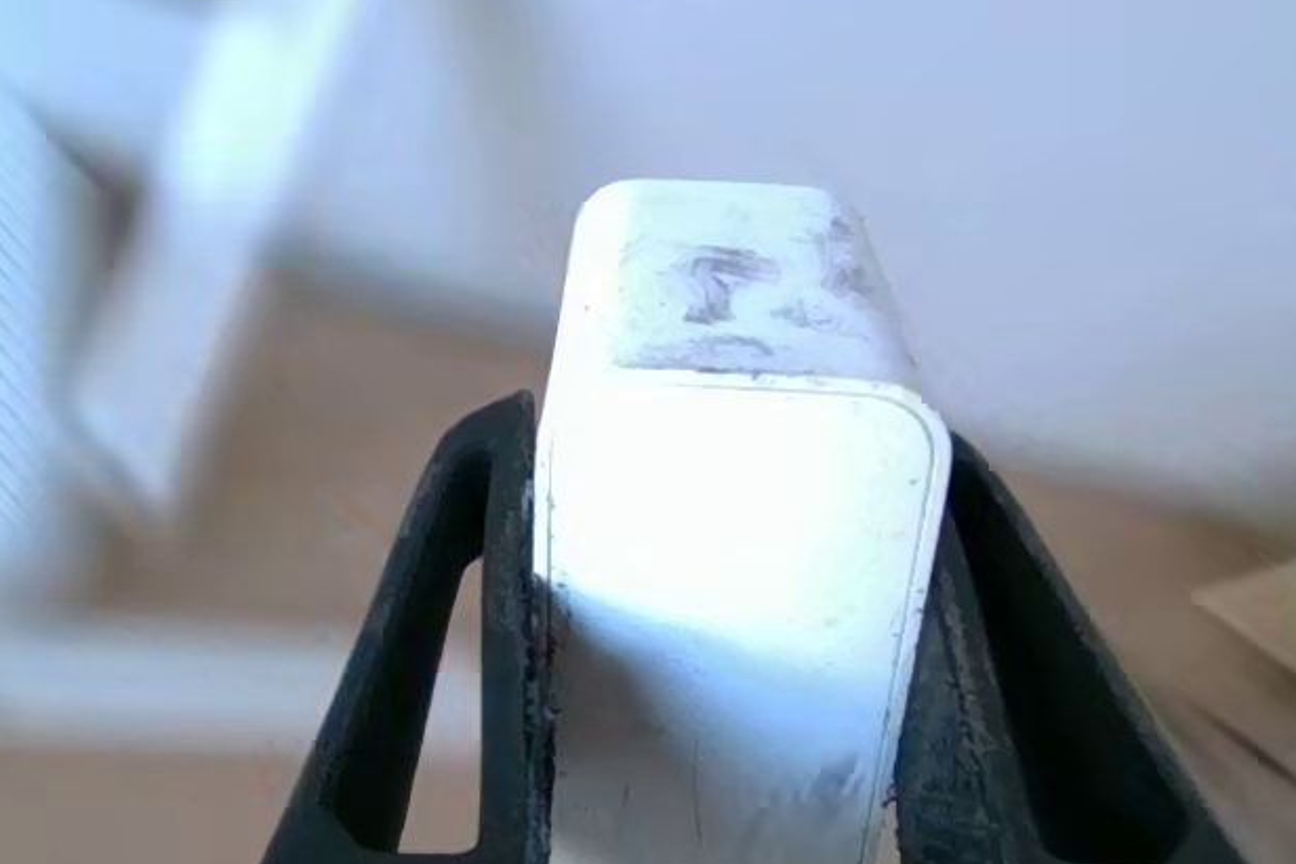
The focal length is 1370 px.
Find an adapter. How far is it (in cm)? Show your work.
Pixel: (729, 572)
Opposite edges: (554, 597), (923, 626)
Span in the image = √((923 - 554)² + (626 - 597)²) = 370 px
True span ≈ 2.8 cm
Depth = focal length × true span / span in the image = 1370 × 2.8 / 370 = 10.4 cm
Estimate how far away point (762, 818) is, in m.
0.11
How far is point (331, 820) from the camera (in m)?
0.08
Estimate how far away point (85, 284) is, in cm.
35.3
